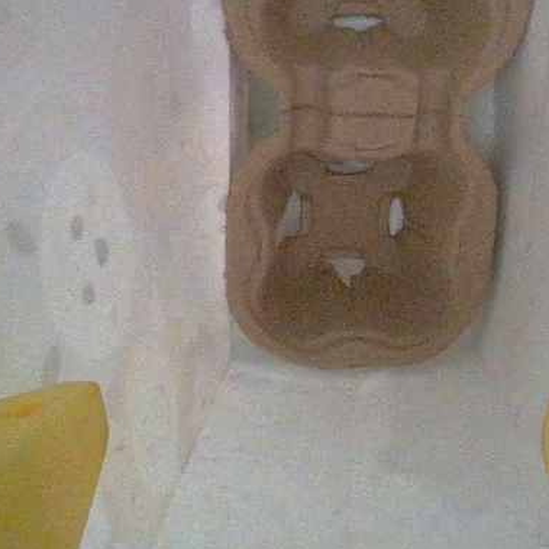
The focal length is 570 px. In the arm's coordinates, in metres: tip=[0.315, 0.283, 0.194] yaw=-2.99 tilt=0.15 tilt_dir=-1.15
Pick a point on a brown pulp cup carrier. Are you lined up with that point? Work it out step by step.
Brown pulp cup carrier: at (370, 138)
Going straight down, the gripper lands at: (339, 157)
Error right in the image ≈ 0.012 m
Error up in the image ≈ 0.017 m
Image right, in the arm's axes = (cos(yaw), sin(yaw)) = (cos(-2.99), sin(-2.99)) = (-0.989, -0.151)
Image up, in the arm's axes = (-sin(yaw), cos(yaw)) = (0.151, -0.989)
Move = error right × image right + error up × image up = 0.012 × (-0.989, -0.151) + 0.017 × (0.151, -0.989) = (-0.009, -0.019) m
Target = tip + move = (0.315, 0.283) + (-0.009, -0.019) = (0.306, 0.264) m
Distance to move = √((-0.009)² + (-0.019)²) = 0.021 m
Lined up (within 0.02 m)? 0.021 ≥ 0.02, so no
